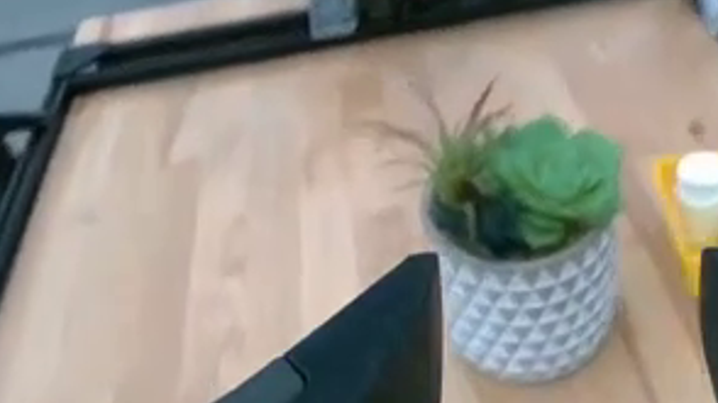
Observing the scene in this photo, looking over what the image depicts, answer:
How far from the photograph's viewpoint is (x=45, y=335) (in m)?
0.684

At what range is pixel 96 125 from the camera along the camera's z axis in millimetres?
896

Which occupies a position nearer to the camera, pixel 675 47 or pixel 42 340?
pixel 42 340

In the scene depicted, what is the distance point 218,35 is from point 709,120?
22.66 inches

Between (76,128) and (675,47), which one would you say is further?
(76,128)

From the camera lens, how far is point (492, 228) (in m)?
0.472

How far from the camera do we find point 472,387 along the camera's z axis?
0.570 metres

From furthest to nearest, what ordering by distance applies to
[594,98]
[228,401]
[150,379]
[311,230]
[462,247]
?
1. [594,98]
2. [311,230]
3. [150,379]
4. [462,247]
5. [228,401]

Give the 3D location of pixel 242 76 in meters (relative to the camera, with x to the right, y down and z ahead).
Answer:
(-0.127, -0.143, 0.922)

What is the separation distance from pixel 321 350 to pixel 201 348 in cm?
58.4

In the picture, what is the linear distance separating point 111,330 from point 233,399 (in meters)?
0.636

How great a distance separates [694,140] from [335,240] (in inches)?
13.72

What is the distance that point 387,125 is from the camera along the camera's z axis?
812mm

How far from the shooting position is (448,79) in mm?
853

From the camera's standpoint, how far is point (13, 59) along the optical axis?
2.801 meters

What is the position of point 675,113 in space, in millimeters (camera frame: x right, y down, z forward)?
(314, -86, 745)

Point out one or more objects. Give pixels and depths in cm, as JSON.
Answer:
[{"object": "green plant", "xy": [531, 186], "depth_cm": 47.6}, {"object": "wooden table", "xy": [233, 240], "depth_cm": 72.7}, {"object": "white patterned pot", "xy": [523, 311], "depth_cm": 50.1}]

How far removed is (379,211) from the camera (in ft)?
2.368
